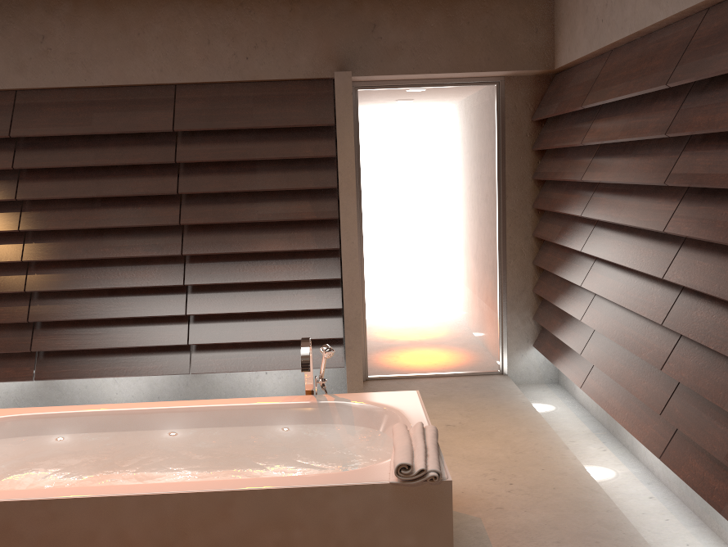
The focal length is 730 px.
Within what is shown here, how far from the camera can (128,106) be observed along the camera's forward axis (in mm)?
4416

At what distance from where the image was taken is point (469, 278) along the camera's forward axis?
4.93 meters

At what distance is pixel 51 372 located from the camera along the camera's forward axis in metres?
4.56

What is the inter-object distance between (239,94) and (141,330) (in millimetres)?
1602

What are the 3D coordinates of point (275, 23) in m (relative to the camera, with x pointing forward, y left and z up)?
(4.37, 0.54, 1.51)

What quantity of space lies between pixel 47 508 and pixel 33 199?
2735 millimetres

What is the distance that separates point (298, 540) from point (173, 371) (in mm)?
2584

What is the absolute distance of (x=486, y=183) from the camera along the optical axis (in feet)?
15.9

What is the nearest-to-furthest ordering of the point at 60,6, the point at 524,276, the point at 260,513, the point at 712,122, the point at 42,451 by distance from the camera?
the point at 260,513, the point at 712,122, the point at 42,451, the point at 60,6, the point at 524,276

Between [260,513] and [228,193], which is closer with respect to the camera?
[260,513]

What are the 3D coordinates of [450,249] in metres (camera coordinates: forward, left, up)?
(4.89, -0.58, 0.16)

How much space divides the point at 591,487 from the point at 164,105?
3209 millimetres

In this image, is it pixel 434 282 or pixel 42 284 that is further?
pixel 434 282

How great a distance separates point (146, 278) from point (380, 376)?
1696mm

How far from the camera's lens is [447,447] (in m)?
3.76

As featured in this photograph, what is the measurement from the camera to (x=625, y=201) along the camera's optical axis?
11.1 feet

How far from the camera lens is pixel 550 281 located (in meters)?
4.69

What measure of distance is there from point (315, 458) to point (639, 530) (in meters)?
1.42

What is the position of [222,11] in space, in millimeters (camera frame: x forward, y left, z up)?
(4350, 852, 1582)

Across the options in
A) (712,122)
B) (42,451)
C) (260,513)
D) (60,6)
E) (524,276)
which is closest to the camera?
(260,513)

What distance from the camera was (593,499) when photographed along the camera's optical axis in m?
3.13

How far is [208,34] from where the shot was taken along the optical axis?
437 centimetres

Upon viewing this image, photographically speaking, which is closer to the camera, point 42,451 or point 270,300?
point 42,451
